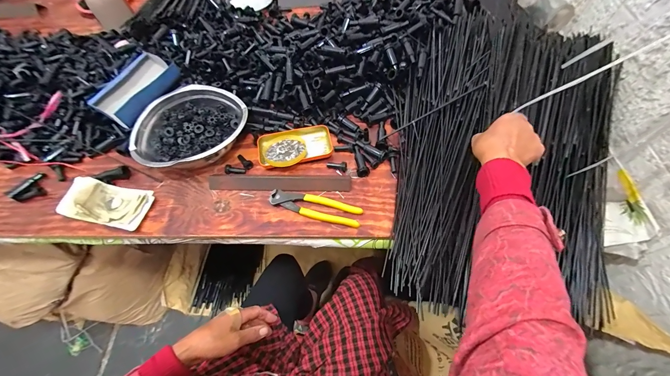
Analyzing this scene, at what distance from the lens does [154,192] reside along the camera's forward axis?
0.548 meters

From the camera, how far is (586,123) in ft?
1.640

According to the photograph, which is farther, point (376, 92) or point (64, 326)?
point (64, 326)

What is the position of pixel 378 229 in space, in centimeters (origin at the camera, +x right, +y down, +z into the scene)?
(7.6, 7.3, 48.9)

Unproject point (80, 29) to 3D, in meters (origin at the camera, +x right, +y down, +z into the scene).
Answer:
(-0.778, -0.483, 0.859)

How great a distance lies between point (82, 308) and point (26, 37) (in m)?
0.873

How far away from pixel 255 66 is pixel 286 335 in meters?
0.591

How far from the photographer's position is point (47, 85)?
0.636 m

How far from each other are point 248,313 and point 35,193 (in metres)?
0.490

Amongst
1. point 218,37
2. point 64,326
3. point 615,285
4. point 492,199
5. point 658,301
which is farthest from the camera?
point 64,326

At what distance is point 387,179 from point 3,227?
733 mm

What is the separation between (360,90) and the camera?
2.012ft

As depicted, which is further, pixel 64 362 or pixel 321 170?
pixel 64 362

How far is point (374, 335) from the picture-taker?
1.881 feet

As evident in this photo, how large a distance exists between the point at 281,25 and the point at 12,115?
0.643m

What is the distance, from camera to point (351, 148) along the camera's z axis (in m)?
0.564

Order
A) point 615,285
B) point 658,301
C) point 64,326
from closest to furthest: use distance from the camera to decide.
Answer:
point 658,301, point 615,285, point 64,326

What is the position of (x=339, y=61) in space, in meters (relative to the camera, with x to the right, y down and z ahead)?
(0.010, -0.278, 0.621)

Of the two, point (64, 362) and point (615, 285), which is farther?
point (64, 362)

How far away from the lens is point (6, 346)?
1.097 metres

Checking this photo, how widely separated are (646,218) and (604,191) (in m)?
0.079

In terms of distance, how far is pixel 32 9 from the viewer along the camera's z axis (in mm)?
924

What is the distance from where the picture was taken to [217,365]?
1.642ft
